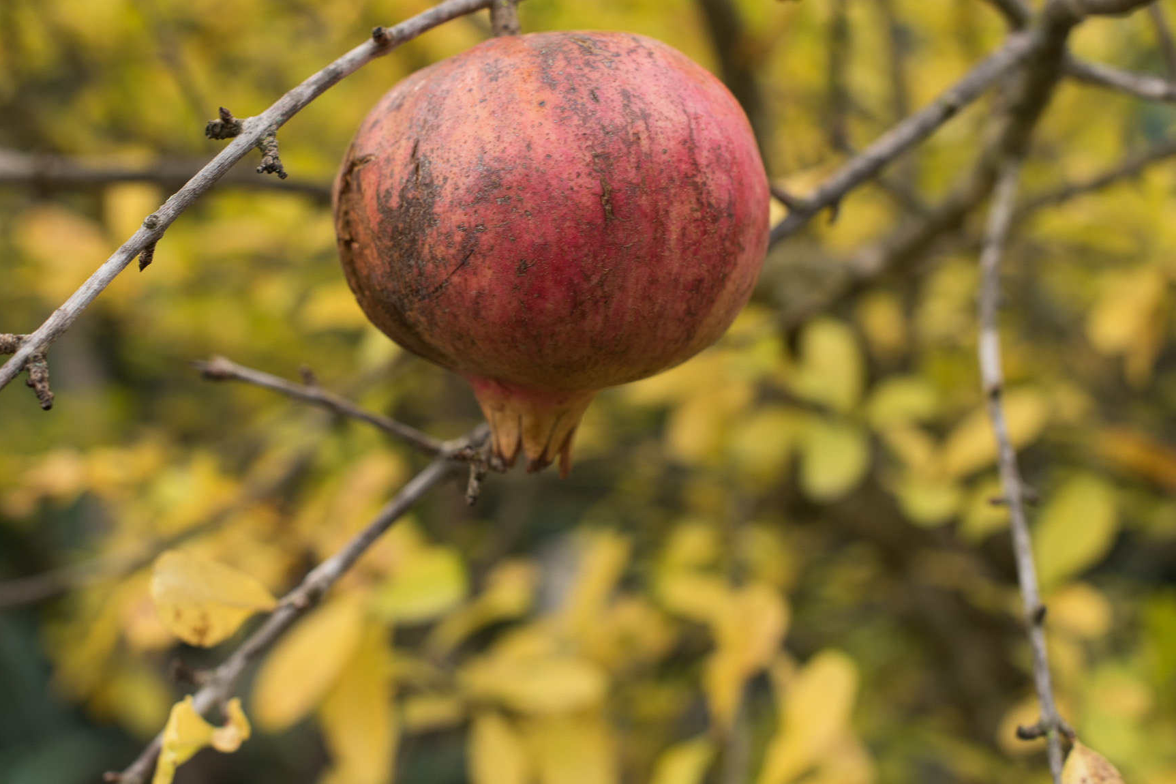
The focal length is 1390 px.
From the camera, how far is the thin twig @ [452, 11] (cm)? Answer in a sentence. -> The thin twig @ [452, 11] has a depth from the camera of 22.3 cm.
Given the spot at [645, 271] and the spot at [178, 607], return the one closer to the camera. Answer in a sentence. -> Of the spot at [178, 607] and the spot at [645, 271], the one nearer the lens is the spot at [645, 271].
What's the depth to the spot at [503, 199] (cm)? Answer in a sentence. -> The estimated depth of the spot at [503, 199] from the camera is 21.6 cm.
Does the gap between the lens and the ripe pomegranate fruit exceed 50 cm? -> Nope.
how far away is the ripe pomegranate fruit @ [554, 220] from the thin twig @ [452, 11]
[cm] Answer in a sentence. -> The estimated distance from the ripe pomegranate fruit @ [554, 220] to the thin twig @ [452, 11] is 3.8 cm.
